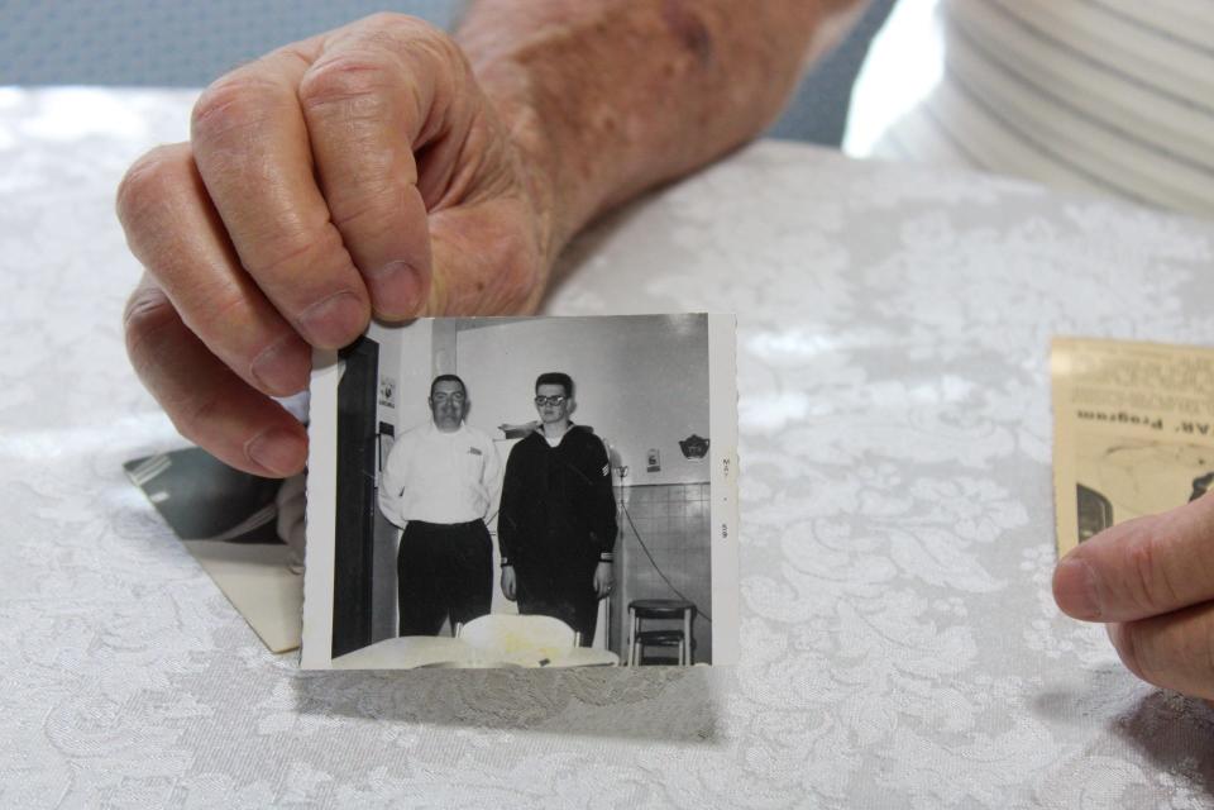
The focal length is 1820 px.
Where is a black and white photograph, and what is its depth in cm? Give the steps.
Pixel: (525, 492)
Edges: (309, 523), (734, 466)
Size in the image = √((734 - 309)² + (523 - 466)²) = 429 px
True size ≈ 9.0 cm
Distance = focal length · true size / size in the image = 1820 · 9.0 / 429 = 38.2 cm
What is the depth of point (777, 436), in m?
0.457
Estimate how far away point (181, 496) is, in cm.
43.3
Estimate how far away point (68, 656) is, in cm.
38.7
